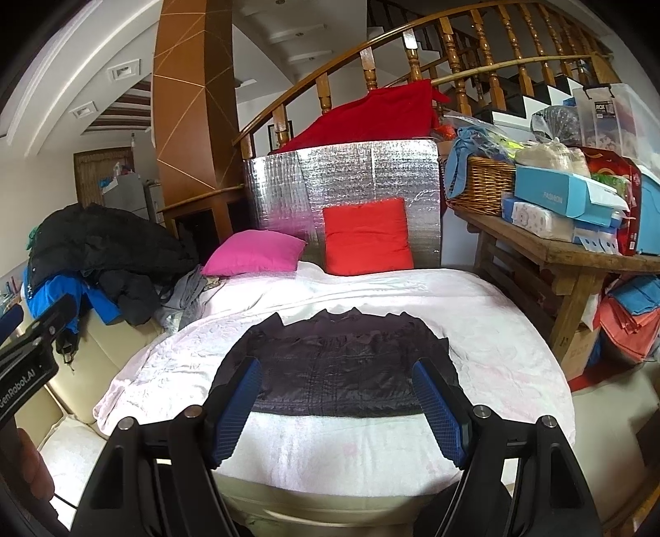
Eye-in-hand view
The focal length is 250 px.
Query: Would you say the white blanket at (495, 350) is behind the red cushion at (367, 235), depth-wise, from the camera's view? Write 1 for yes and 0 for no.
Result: 0
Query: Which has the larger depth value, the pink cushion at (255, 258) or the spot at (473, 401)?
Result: pink cushion at (255, 258)
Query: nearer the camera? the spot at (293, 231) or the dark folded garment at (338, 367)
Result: dark folded garment at (338, 367)
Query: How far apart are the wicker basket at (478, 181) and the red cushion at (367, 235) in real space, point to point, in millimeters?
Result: 560
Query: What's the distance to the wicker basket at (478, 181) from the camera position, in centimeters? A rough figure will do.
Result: 74
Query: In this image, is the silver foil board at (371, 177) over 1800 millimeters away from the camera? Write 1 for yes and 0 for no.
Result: 0
